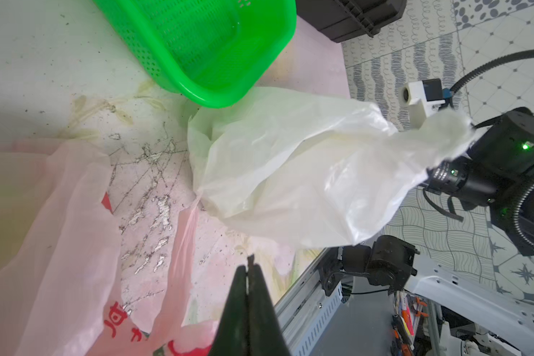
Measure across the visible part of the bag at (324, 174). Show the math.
Real size ≈ 14.5 cm
Endpoints: (316, 247), (334, 97)
Apparent size = sqrt((334 - 316)^2 + (247 - 97)^2) = 151 px
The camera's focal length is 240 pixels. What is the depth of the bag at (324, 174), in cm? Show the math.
Distance from the camera = focal length * real size / apparent size = 240 * 14.5 / 151 = 23.0 cm
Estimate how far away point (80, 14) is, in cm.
25.4
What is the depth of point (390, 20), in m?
0.584
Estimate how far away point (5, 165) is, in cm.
20.5
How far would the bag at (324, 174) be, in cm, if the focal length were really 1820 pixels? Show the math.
Distance from the camera = focal length * real size / apparent size = 1820 * 14.5 / 151 = 174.8 cm
